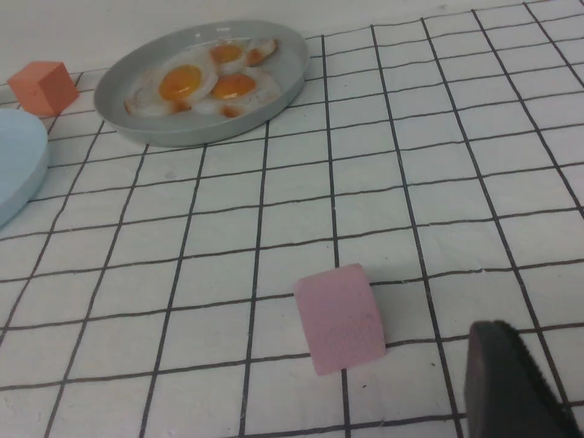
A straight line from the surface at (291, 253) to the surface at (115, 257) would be 11.5 centimeters long.
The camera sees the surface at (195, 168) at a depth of 41.5 centimeters.
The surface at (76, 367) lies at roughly 29.9 centimeters from the camera.
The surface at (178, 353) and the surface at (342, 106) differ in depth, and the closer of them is the surface at (178, 353).
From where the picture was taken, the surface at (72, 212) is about 40.3 centimeters away.
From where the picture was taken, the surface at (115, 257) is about 35.9 centimeters away.
